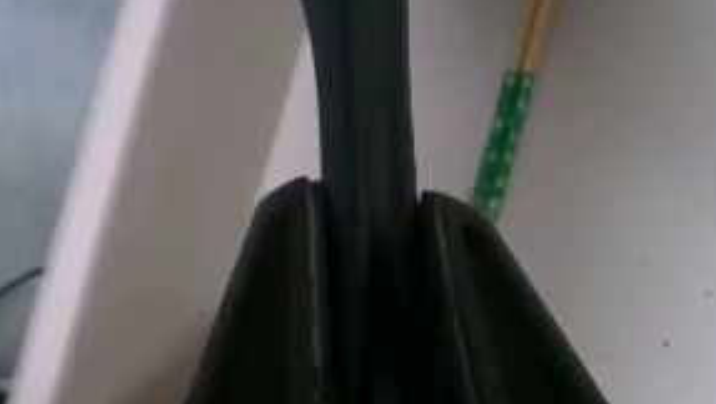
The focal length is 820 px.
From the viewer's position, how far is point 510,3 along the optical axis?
40.9 cm

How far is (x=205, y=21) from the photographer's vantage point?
0.325m

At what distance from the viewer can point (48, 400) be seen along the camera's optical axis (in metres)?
0.296

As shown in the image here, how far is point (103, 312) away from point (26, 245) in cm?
63.9

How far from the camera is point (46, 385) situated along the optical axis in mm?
296

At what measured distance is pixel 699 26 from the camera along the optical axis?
0.386m

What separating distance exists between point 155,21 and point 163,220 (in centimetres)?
8.5

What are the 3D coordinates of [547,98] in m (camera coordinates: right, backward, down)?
(0.090, -0.402, -0.049)

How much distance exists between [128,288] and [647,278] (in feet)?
0.769

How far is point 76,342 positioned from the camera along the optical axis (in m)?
0.297

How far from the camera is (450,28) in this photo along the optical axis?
1.366ft

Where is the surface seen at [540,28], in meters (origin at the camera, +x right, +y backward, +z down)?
(0.086, -0.402, -0.083)

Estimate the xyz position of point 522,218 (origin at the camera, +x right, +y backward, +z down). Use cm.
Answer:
(7.8, -40.2, 0.8)

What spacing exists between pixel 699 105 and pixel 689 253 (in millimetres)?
67

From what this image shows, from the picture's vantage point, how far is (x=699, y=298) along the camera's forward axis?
14.95 inches

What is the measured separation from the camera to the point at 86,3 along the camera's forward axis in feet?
2.962
